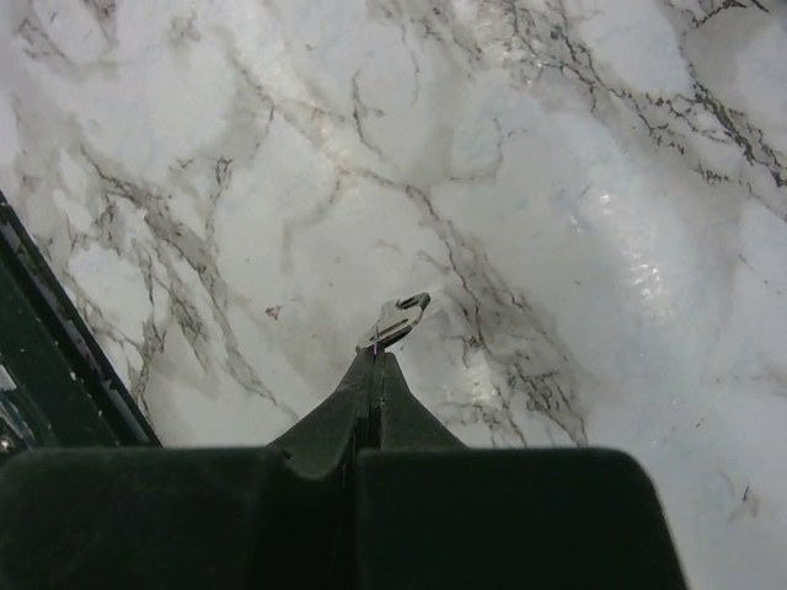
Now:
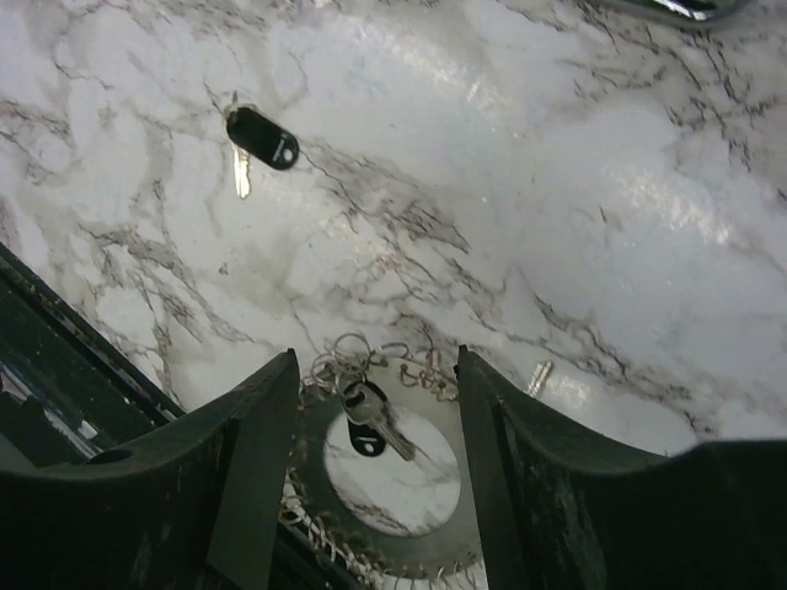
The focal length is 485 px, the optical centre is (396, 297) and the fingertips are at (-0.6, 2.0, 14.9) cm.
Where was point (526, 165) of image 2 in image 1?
[701, 408]
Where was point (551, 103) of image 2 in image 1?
[768, 365]
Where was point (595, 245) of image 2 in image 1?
[718, 514]
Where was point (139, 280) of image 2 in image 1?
[147, 261]
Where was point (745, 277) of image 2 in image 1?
out of view
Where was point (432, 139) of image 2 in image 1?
[615, 323]
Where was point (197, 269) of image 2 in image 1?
[236, 292]
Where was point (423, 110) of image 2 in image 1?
[625, 287]
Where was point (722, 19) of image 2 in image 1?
out of view
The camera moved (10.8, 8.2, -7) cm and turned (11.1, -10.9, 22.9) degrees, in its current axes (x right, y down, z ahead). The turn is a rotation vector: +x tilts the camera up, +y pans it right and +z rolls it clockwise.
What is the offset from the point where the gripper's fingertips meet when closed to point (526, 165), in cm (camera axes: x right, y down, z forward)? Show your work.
Same point in image 1: (701, 408)
Lens distortion: small
With the camera's turn undone = (701, 408) rotated by (-11.1, 10.9, -22.9) degrees = (911, 358)
Parallax in x = 911 - 526 = 385 px
Pixels from centre = 911 - 396 = 515 px
Depth = (focal length * move right - pixels from centre * move ahead) / parallax = (485 * 10.8 - 515 * (-7)) / 385 = (5238 - (-3605)) / 385 = 8843 / 385 = 23.0 cm
Right of the camera = (x - centre x) * depth / focal length = (526 - 396) * 23.0 / 485 = 6.2 cm
Down from the camera = (y - centre y) * depth / focal length = (165 - 297) * 23.0 / 485 = -6.3 cm
Offset = (right, down, depth) - fingertips = (6.2, -6.3, 23.0) - (-0.6, 2.0, 14.9) = (6.8, -8.3, 8.1) cm
Would closing now pinch that exact spot? no
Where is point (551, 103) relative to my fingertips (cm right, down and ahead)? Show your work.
Same point in image 1: (768, 365)
Lens distortion: small
With the camera's turn undone = (768, 365) rotated by (-11.1, 10.9, -22.9) degrees = (966, 278)
Parallax in x = 966 - 551 = 415 px
Pixels from centre = 966 - 396 = 570 px
Depth = (focal length * move right - pixels from centre * move ahead) / parallax = (485 * 10.8 - 570 * (-7)) / 415 = (5238 - (-3990)) / 415 = 9228 / 415 = 22.2 cm
Right of the camera: about 7.2 cm
Down from the camera: about -9.0 cm
Offset = (right, down, depth) - fingertips = (7.2, -9.0, 22.2) - (-0.6, 2.0, 14.9) = (7.8, -11.0, 7.3) cm
Would closing now pinch that exact spot? no
